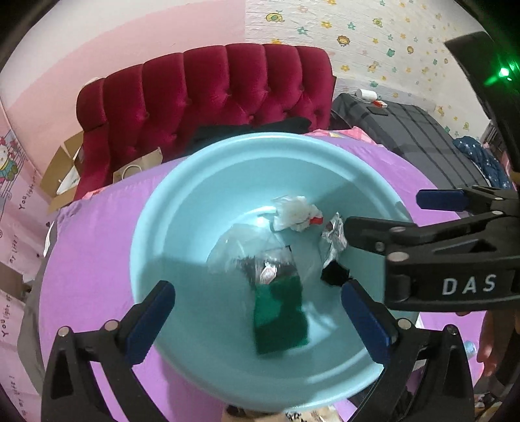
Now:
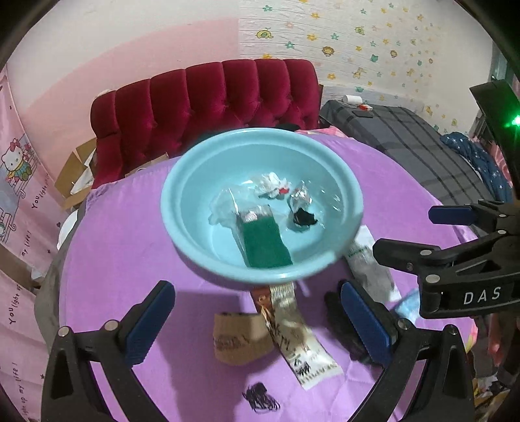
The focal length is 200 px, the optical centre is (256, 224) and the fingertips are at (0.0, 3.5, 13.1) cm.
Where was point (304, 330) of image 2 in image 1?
[327, 411]
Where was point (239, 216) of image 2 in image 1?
[250, 269]
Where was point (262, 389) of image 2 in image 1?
out of view
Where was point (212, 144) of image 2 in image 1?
[210, 157]
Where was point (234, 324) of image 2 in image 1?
out of view
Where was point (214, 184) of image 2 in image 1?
[214, 210]
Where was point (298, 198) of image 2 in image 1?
[331, 240]
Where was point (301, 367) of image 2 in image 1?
out of view
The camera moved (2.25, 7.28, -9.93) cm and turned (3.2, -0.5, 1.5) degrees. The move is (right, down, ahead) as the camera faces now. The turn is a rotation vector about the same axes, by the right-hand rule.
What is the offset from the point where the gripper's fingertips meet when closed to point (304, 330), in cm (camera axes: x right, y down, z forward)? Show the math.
Same point in image 1: (327, 411)
Lens distortion: too large to triangulate
Estimated depth ≈ 22.2 cm
Right of the camera ≈ 6.0 cm
Down from the camera ≈ 13.4 cm
From the fingertips = (right, down, depth) - fingertips = (6.0, 13.4, 22.2) - (0.0, 3.5, 13.1) = (6.0, 9.9, 9.1) cm
Between the fingers? no
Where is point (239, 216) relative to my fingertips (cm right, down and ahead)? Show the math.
Same point in image 1: (250, 269)
Lens distortion: small
Corrected for the turn = (250, 269) rotated by (-3.2, 0.5, -1.5) degrees = (253, 281)
Shift in y = 281 - 216 = 65 px
Pixels from centre = 281 - 224 = 57 px
Depth = (focal length * move down - pixels from centre * move ahead) / shift = (200 * 7.28 - 57 * (-9.93)) / 65 = (1456 - (-566.01)) / 65 = 2022.01 / 65 = 31.1 cm
Right of the camera = (x - centre x) * depth / focal length = (239 - 256) * 31.1 / 200 = -2.6 cm
Down from the camera = (y - centre y) * depth / focal length = (216 - 224) * 31.1 / 200 = -1.2 cm
From the fingertips = (right, down, depth) - fingertips = (-2.6, -1.2, 31.1) - (0.0, 3.5, 13.1) = (-2.6, -4.7, 18.0) cm
Between the fingers? no
